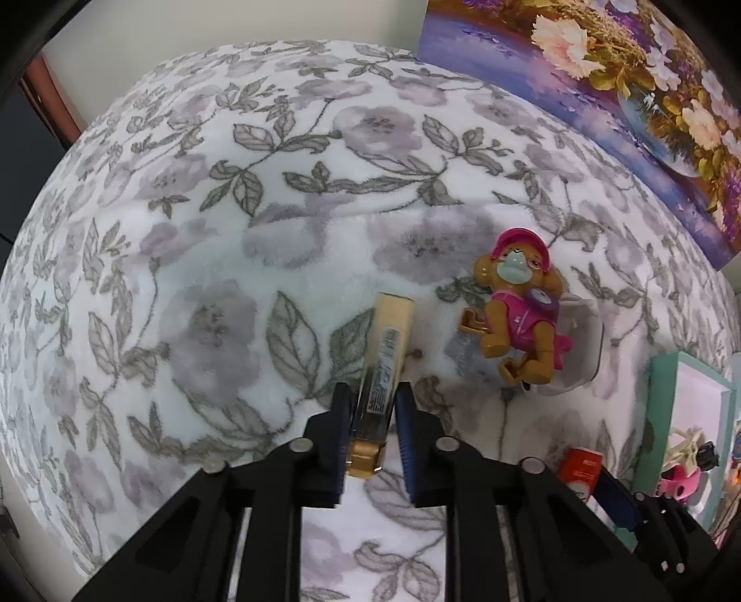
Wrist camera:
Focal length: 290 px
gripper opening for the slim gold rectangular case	15mm
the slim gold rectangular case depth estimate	119mm
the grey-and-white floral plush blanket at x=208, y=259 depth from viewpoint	140mm
